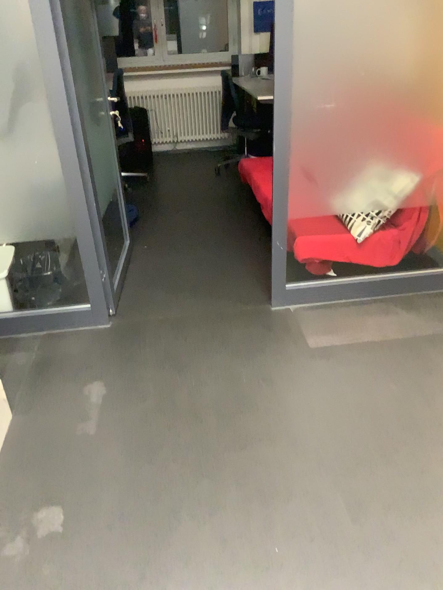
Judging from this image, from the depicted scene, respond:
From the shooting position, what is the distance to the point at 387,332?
2473mm

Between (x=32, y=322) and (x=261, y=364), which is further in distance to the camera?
(x=32, y=322)

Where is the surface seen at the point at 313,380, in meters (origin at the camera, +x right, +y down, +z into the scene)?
(0.41, 0.41, 2.18)

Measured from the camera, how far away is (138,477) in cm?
175

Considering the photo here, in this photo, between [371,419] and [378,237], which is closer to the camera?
[371,419]

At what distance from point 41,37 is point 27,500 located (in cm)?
177

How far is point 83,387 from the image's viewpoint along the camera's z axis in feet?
7.23

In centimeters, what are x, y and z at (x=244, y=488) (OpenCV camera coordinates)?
(8, 69, 169)

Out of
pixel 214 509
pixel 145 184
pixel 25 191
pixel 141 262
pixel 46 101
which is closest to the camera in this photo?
pixel 214 509

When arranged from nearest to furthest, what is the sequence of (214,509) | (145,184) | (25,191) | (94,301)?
(214,509) < (25,191) < (94,301) < (145,184)

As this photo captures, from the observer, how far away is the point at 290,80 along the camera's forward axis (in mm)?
2191

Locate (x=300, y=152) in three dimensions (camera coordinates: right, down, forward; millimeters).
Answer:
(380, -654, 2346)

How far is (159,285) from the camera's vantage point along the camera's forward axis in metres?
3.03

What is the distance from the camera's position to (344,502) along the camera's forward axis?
1.62 meters

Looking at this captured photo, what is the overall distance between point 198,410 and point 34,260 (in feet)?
4.04

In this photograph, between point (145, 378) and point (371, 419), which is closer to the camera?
point (371, 419)

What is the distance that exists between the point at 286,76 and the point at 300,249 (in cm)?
90

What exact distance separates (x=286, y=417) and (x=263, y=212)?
72.9 inches

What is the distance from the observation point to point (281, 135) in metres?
2.33

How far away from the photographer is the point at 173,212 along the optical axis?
4219 mm

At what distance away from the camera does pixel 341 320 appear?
2586 millimetres

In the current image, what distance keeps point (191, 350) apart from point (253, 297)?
59 cm

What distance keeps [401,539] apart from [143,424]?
1.02m
